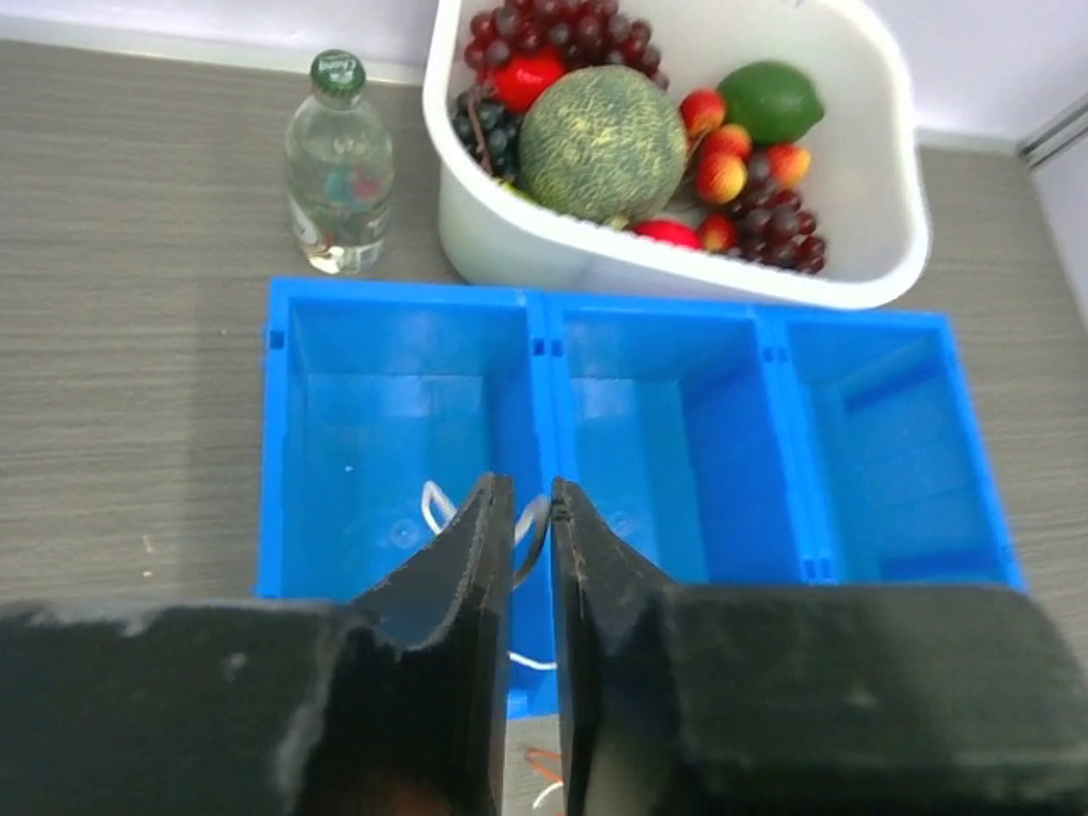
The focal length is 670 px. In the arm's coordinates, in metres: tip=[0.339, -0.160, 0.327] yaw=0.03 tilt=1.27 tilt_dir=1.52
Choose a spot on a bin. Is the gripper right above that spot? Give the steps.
Bin: at (544, 305)
Where the gripper would land: (411, 614)
Gap right in the picture ≈ 0.056 m
Gap up in the picture ≈ 0.164 m
Picture right, in the arm's axes = (cos(yaw), sin(yaw)) = (cos(0.03), sin(0.03)) = (1.000, 0.030)
Picture up, in the arm's axes = (-sin(yaw), cos(yaw)) = (-0.030, 1.000)
Move = gap right × picture right + gap up × picture up = 0.056 × (1.000, 0.030) + 0.164 × (-0.030, 1.000) = (0.051, 0.166) m
New position = tip + move = (0.339, -0.160) + (0.051, 0.166) = (0.390, 0.006) m
Length of the move = √(0.051² + 0.166²) = 0.174 m
Lined up (within 0.02 m)? 0.174 ≥ 0.02, so no
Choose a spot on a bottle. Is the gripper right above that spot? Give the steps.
Bottle: at (337, 170)
Where the gripper would land: (411, 614)
Gap right in the picture ≈ -0.068 m
Gap up in the picture ≈ 0.232 m
Picture right, in the arm's axes = (cos(yaw), sin(yaw)) = (cos(0.03), sin(0.03)) = (1.000, 0.030)
Picture up, in the arm's axes = (-sin(yaw), cos(yaw)) = (-0.030, 1.000)
Move = gap right × picture right + gap up × picture up = -0.068 × (1.000, 0.030) + 0.232 × (-0.030, 1.000) = (-0.075, 0.230) m
New position = tip + move = (0.339, -0.160) + (-0.075, 0.230) = (0.264, 0.070) m
Length of the move = √((-0.075)² + 0.230²) = 0.242 m
Lined up (within 0.02 m)? 0.242 ≥ 0.02, so no
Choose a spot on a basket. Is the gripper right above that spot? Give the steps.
Basket: at (884, 255)
Where the gripper would land: (411, 614)
Gap right in the picture ≈ 0.295 m
Gap up in the picture ≈ 0.230 m
Picture right, in the arm's axes = (cos(yaw), sin(yaw)) = (cos(0.03), sin(0.03)) = (1.000, 0.030)
Picture up, in the arm's axes = (-sin(yaw), cos(yaw)) = (-0.030, 1.000)
Move = gap right × picture right + gap up × picture up = 0.295 × (1.000, 0.030) + 0.230 × (-0.030, 1.000) = (0.288, 0.239) m
New position = tip + move = (0.339, -0.160) + (0.288, 0.239) = (0.627, 0.079) m
Length of the move = √(0.288² + 0.239²) = 0.374 m
Lined up (within 0.02 m)? 0.374 ≥ 0.02, so no
